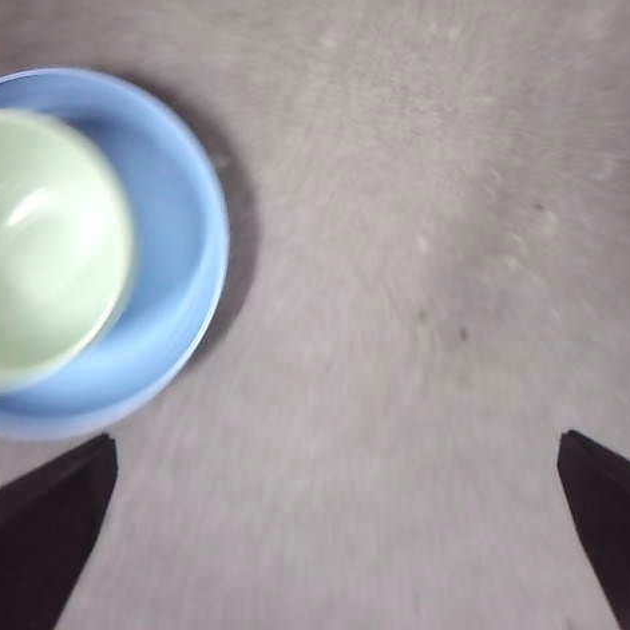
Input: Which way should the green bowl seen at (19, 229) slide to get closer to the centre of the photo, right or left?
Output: Right.
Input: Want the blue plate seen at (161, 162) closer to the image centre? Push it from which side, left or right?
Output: Left.
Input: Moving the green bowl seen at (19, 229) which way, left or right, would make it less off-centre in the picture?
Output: Right.
